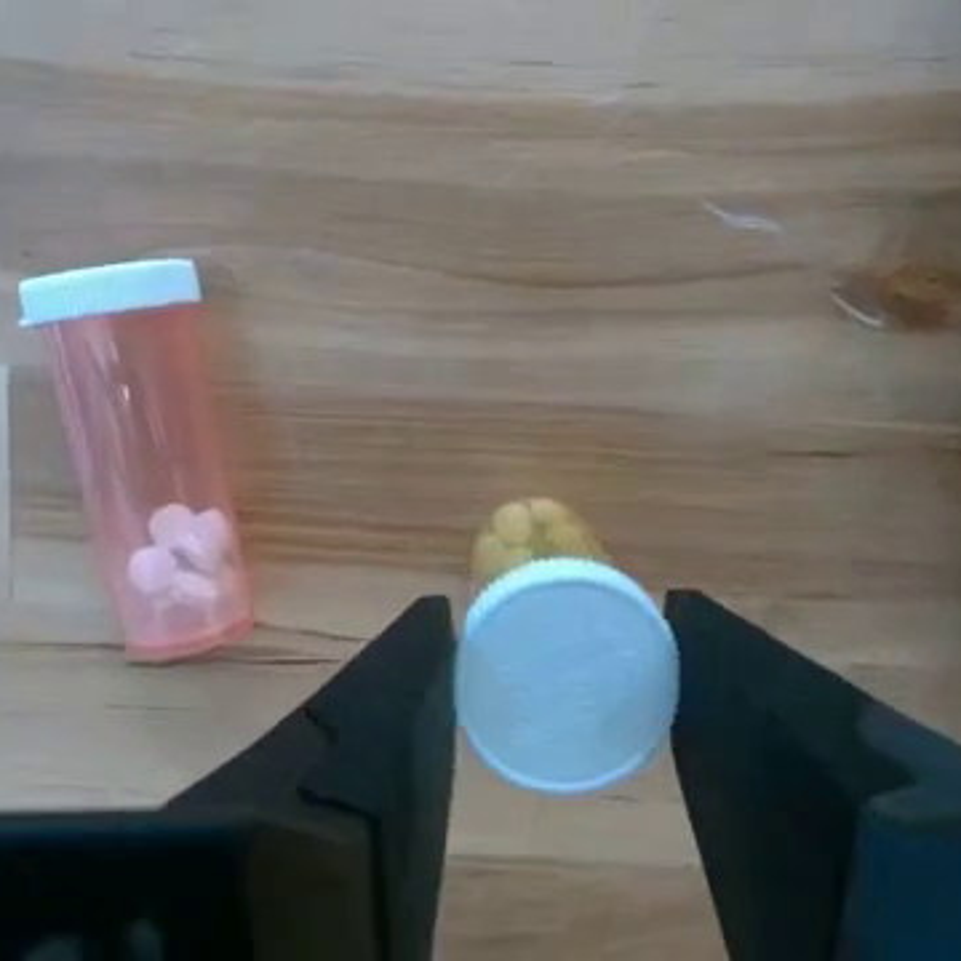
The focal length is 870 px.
What camera-frame translation would place the white cap @ 564,679 exactly where the pink bottle @ 148,457 is (left/right, up/down, forward/back)? Round it. left: 7 centimeters; up: 3 centimeters; forward: 7 centimeters
Does the pink bottle measure over 6.4 centimeters across? Answer yes or no. no
